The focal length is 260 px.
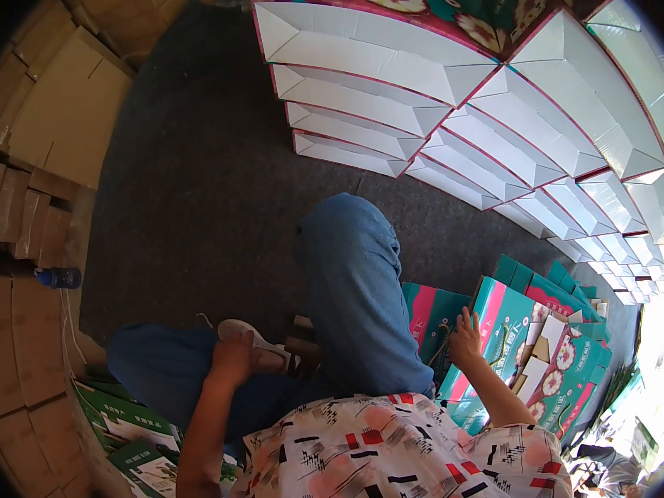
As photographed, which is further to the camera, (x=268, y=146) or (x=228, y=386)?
(x=268, y=146)

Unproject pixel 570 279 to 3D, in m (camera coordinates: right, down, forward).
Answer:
(0.806, 0.088, 0.572)

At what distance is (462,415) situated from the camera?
20.66 inches

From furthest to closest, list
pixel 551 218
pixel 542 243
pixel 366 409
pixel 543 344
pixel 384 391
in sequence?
pixel 542 243
pixel 551 218
pixel 543 344
pixel 384 391
pixel 366 409

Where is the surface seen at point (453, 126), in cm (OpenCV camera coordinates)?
(26.6, -27.3, 47.3)

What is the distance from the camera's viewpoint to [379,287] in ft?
0.875

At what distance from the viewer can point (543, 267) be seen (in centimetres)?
74.3

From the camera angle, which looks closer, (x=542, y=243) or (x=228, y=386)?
(x=228, y=386)

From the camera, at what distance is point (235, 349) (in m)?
0.404

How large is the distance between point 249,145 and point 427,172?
21.71 inches

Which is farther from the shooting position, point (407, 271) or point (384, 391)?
point (407, 271)

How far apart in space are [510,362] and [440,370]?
0.217 metres

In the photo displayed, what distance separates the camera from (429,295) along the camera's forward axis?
63.3 cm

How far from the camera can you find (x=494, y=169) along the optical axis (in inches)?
21.16

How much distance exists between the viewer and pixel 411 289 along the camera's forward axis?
2.140ft

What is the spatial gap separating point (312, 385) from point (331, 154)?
59.9 cm

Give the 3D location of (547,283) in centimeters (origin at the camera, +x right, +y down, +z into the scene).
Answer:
(69.2, 10.1, 59.9)

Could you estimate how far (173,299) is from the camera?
2.110 ft

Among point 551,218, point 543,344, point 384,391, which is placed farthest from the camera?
point 551,218

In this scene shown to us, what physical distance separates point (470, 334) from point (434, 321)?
0.516ft

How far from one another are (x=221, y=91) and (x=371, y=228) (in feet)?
2.773

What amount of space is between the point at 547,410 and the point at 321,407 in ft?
2.610

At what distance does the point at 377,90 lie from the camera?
39.6cm
